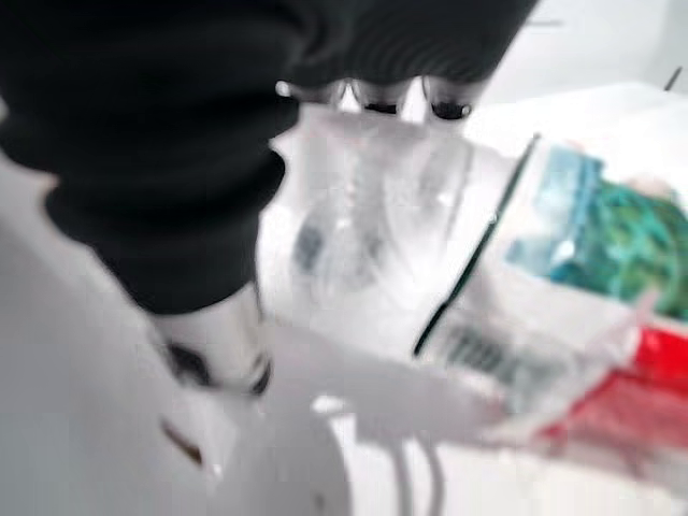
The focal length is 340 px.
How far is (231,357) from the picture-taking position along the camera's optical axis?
0.079m

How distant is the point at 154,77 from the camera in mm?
41

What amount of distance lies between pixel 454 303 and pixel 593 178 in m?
0.042

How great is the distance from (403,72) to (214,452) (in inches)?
5.08

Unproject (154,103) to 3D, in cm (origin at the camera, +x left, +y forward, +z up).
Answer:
(2.2, 4.3, 2.2)

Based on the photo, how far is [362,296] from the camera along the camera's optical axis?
0.287ft

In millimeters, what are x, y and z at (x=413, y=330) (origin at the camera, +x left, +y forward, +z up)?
(-22, 86, -14)

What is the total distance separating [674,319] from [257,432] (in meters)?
0.124

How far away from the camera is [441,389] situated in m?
0.175

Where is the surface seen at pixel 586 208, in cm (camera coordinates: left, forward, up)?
(-5.6, 7.4, 1.4)

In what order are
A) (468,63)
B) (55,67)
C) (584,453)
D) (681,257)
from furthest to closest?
(584,453) → (468,63) → (681,257) → (55,67)

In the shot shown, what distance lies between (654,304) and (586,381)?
2.2 centimetres

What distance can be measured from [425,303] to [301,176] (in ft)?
0.151

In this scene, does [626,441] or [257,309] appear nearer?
[257,309]

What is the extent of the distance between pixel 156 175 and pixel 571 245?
0.080m

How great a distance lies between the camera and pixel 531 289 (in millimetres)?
75

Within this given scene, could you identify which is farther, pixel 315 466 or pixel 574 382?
pixel 315 466

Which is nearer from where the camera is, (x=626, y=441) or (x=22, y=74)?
(x=22, y=74)

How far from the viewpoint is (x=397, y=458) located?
0.152 metres

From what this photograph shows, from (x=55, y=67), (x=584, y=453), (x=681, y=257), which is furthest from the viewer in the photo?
(x=584, y=453)

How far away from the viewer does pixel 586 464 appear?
0.484 ft

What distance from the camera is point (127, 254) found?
0.182 ft

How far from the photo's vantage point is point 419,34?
0.078 metres
